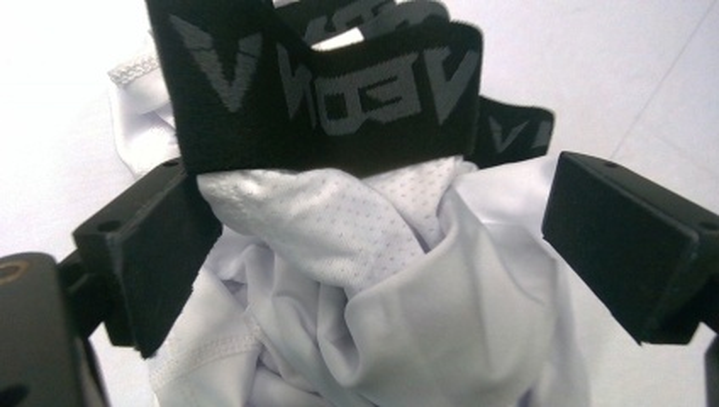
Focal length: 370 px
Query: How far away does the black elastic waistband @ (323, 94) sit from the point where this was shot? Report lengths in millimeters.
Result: About 98mm
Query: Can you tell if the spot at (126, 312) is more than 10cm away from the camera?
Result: No
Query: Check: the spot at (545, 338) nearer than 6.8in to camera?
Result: Yes
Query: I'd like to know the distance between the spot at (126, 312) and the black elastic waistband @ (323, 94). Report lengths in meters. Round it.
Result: About 0.07m
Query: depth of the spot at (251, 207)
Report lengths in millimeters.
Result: About 68mm
